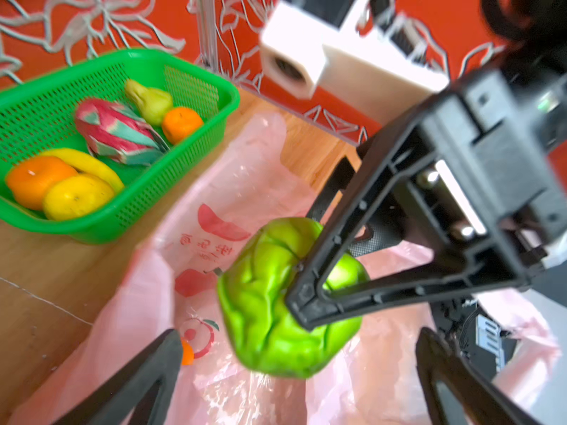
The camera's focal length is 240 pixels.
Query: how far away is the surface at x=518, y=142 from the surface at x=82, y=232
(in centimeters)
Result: roughly 40.5 cm
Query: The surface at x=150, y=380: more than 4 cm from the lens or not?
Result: yes
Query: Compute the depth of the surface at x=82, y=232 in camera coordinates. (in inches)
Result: roughly 12.1 in
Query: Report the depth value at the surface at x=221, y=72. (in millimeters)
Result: roughly 775 mm
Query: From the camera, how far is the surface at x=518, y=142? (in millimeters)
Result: roughly 78 mm
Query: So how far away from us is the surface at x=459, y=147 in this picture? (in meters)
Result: roughly 0.081 m
